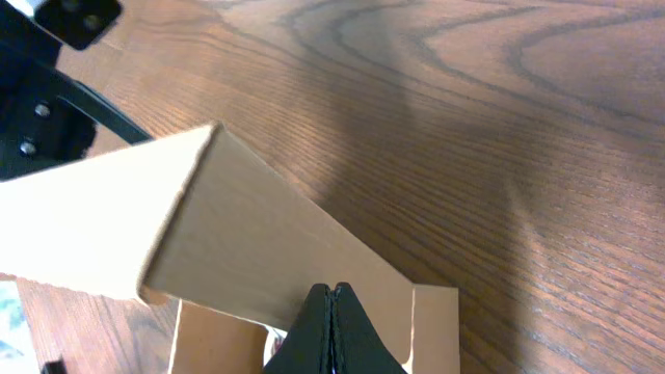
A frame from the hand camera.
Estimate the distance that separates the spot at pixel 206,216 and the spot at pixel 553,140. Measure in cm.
Estimated: 25.2 centimeters.

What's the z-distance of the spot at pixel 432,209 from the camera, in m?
It's about 0.274 meters away.

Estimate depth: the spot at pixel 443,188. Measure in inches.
The camera is 10.7 inches from the spot at pixel 443,188.

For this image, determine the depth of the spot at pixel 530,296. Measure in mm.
That's 223 millimeters.

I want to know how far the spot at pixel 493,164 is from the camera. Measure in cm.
Estimated at 25.6 centimeters.

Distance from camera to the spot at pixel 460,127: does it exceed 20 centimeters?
yep

